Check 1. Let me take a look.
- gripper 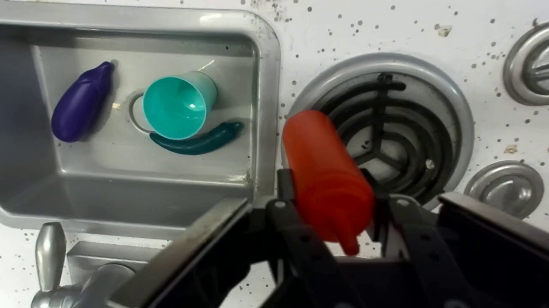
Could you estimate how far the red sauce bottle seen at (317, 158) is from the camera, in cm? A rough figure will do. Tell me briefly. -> Roughly 15 cm.
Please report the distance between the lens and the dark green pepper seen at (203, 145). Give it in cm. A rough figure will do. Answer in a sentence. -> It's about 30 cm away.
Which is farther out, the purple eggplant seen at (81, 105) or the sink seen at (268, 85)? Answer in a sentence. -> The purple eggplant is the farther one.
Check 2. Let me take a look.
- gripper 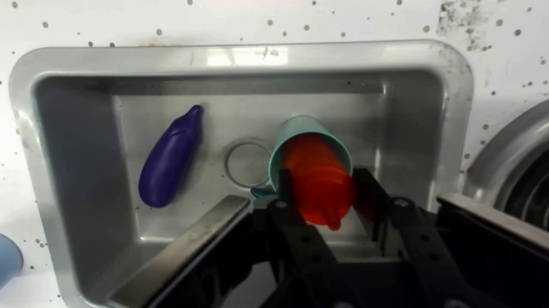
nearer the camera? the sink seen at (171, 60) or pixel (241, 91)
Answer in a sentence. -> The sink seen at (171, 60) is nearer the lens.
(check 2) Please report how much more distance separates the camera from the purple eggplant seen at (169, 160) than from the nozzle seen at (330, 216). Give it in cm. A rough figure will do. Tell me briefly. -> by 9 cm
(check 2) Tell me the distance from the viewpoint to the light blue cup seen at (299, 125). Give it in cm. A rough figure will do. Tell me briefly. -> Close to 21 cm.
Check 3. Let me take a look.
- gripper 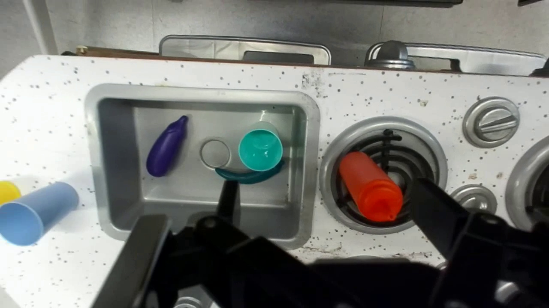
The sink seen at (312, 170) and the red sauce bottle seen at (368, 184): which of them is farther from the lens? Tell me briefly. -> Farther: the sink
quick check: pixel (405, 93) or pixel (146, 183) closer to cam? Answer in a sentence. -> Pixel (405, 93) is closer.
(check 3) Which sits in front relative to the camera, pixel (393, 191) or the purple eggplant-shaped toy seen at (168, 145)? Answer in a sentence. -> It looks like pixel (393, 191) is nearer.
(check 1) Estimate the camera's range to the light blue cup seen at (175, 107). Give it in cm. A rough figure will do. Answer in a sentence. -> It's about 25 cm away.
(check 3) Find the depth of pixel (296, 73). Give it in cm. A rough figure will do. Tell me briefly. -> 32 cm or so.
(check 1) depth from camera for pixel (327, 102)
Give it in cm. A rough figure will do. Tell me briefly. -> Maybe 21 cm.
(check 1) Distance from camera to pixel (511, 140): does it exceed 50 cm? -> No
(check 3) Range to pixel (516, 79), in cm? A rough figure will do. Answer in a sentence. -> That's 31 cm.
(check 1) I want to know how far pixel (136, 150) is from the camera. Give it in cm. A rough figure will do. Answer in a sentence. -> The camera is 33 cm from pixel (136, 150).
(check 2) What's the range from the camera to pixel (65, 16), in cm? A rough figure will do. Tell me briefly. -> 17 cm, roughly.
